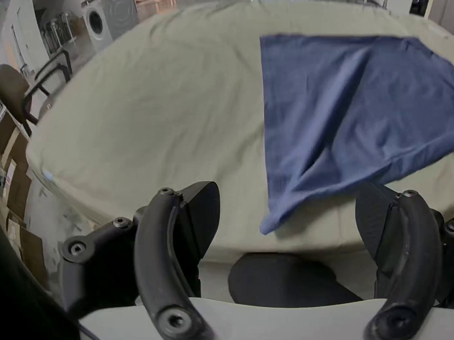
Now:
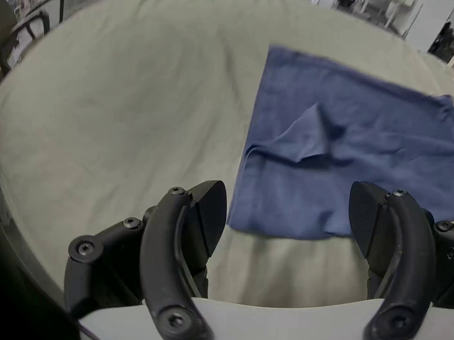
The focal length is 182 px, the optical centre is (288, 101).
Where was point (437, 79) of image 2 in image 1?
[409, 30]
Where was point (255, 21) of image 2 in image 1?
[247, 25]
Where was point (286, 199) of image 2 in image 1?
[294, 107]
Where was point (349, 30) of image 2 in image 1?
[322, 12]
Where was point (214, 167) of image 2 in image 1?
[248, 102]
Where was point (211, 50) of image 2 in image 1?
[224, 50]
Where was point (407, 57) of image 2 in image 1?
[378, 20]
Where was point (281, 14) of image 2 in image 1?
[264, 16]
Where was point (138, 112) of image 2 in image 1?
[189, 92]
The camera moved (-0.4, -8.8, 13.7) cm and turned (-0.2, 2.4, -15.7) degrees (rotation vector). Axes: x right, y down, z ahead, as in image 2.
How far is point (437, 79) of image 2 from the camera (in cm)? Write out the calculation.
Match in image 1: (409, 30)
Lens distortion: too large to triangulate
Depth ≈ 60.8 cm
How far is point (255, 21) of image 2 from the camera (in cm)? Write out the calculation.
Match in image 1: (247, 25)
Lens distortion: too large to triangulate
Depth ≈ 45.5 cm
